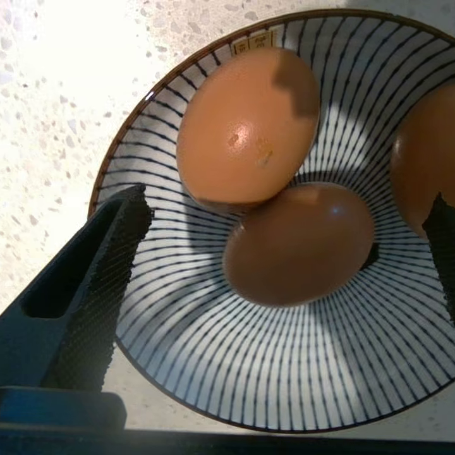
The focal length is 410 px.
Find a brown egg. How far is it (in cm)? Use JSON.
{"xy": [301, 241], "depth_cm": 13.9}
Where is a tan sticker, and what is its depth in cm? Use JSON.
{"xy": [262, 40], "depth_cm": 13.4}
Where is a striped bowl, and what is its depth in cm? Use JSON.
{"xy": [321, 365], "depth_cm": 21.0}
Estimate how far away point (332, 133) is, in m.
0.168
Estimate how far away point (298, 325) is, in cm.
20.2
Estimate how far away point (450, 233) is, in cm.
11.0
